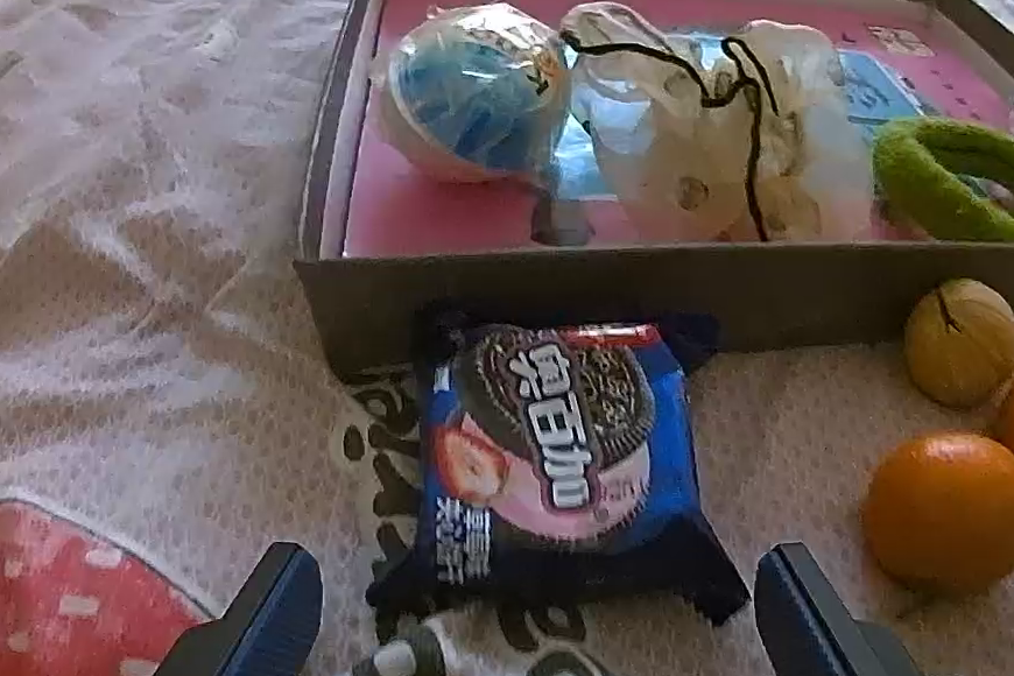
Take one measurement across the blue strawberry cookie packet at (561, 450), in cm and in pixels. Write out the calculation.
Actual size ~ 5.4 cm
Edge pixels: (558, 603), (565, 327)
Apparent size = sqrt((565 - 558)**2 + (603 - 327)**2) = 276 px
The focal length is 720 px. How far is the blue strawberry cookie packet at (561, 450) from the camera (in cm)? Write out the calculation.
Distance from the camera = focal length * actual size / apparent size = 720 * 5.4 / 276 = 14.1 cm
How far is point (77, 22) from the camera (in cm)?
27.3
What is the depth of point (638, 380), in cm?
14.2
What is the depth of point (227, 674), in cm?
7.9
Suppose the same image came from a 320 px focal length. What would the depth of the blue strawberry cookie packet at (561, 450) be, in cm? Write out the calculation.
Distance from the camera = focal length * actual size / apparent size = 320 * 5.4 / 276 = 6.3 cm
